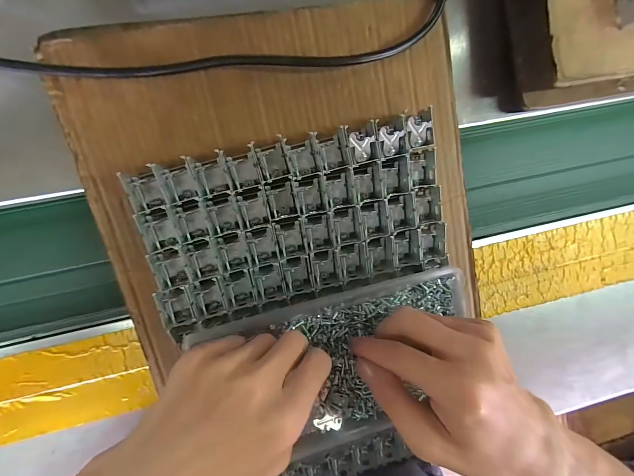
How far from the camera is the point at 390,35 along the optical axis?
0.236 m

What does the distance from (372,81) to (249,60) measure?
0.335 ft

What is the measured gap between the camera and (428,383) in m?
0.160

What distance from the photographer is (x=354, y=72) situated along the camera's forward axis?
0.239 metres

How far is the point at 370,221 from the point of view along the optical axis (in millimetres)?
245

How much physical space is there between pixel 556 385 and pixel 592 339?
67 mm

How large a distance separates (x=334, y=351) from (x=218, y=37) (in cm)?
25.6

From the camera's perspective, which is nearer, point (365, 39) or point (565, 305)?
point (365, 39)

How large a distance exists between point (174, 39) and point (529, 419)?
1.143 ft

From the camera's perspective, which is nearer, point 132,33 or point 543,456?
point 543,456

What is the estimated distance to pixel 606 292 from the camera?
32.8 centimetres

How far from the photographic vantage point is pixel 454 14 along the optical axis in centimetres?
31.1

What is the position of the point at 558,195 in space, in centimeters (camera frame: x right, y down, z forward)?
(29.0, -5.1, 34.5)

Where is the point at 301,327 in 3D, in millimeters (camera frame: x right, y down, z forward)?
(-12, 67, 216)

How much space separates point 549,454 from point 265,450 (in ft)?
0.571

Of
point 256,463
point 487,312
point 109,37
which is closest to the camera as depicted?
point 256,463

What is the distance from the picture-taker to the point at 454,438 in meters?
0.158

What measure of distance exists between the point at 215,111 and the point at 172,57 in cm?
4.5

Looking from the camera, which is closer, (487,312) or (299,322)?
(299,322)

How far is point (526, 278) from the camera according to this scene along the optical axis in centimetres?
31.5

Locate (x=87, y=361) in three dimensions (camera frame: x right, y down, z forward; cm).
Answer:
(-20.9, 11.3, 26.2)

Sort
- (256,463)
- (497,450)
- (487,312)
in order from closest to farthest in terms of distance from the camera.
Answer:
(256,463), (497,450), (487,312)

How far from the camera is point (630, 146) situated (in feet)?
1.164
